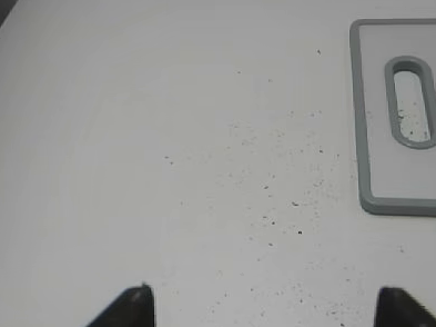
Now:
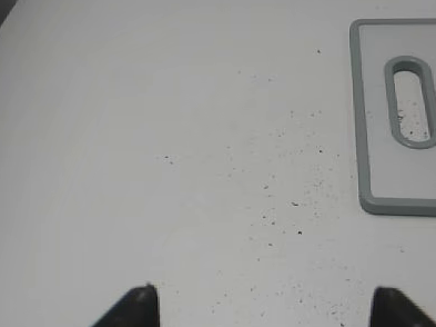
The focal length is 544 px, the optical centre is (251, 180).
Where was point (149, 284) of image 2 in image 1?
[144, 284]
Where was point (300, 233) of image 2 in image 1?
[300, 233]
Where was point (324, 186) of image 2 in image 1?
[324, 186]
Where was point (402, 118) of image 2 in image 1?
[402, 118]
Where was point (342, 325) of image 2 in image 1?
[342, 325]
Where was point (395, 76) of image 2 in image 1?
[395, 76]
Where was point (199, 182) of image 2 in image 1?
[199, 182]
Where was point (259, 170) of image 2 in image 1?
[259, 170]
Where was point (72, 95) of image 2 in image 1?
[72, 95]
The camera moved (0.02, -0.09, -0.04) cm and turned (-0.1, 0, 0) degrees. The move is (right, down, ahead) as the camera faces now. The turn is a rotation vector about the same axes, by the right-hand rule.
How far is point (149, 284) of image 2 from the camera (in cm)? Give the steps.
Same point in image 1: (144, 284)
Lens distortion: small
Corrected for the turn = (144, 284) rotated by (0.1, 0, 0) degrees = (144, 283)
Parallax in x = 144 - 149 = -5 px, too small to triangulate
Depth ≈ 36.6 cm
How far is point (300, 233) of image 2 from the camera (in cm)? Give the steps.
Same point in image 1: (300, 233)
Lens distortion: small
Corrected for the turn = (300, 233) rotated by (0.1, 0, 0) degrees = (300, 232)
Parallax in y = 232 - 233 = -1 px, too small to triangulate
Depth ≈ 38.3 cm
